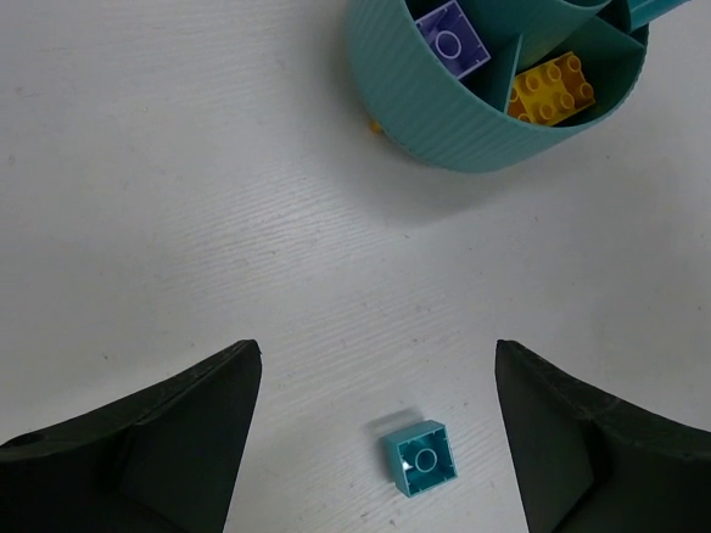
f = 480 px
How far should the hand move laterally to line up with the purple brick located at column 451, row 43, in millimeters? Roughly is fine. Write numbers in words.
Thirty-four millimetres right
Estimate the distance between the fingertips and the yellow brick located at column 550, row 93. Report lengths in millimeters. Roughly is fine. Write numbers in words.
One hundred eighty-six millimetres
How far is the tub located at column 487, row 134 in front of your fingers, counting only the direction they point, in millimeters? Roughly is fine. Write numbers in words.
One hundred twenty-three millimetres
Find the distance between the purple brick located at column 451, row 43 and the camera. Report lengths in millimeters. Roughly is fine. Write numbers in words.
Two hundred twenty-three millimetres
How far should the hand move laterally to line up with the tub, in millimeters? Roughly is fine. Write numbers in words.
Fifty-two millimetres right
